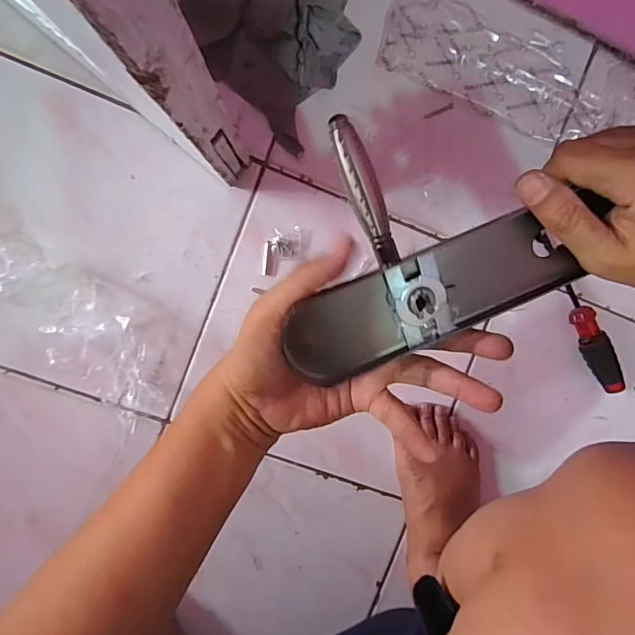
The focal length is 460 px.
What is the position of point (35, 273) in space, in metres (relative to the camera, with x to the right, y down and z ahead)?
(-0.283, -0.045, 0.498)

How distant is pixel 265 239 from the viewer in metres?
0.52

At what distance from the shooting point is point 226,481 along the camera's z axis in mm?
294

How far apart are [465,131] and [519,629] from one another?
470 mm

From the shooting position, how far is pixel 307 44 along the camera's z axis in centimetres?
46.9

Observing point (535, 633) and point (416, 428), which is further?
point (416, 428)

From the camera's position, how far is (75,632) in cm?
24.9

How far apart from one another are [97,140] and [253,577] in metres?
0.51

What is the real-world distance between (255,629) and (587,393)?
0.48 m

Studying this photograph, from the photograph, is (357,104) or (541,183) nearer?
(541,183)

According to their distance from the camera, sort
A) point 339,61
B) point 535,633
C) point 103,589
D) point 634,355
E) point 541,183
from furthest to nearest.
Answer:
1. point 634,355
2. point 339,61
3. point 103,589
4. point 541,183
5. point 535,633

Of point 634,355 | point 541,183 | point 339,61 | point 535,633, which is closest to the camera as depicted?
point 535,633

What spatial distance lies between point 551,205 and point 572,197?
0.034ft

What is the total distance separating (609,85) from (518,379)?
0.36 m

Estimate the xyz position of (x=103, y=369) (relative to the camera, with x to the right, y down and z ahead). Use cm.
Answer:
(-22.3, 5.4, 51.4)

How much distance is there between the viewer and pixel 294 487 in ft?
1.78

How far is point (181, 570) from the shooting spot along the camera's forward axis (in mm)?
286

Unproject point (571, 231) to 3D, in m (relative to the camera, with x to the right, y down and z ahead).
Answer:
(0.134, -0.045, 0.230)

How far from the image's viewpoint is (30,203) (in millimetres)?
501

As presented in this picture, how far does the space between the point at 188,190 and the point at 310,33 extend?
202 millimetres

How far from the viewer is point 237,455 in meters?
0.29

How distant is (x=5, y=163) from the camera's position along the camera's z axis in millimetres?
495
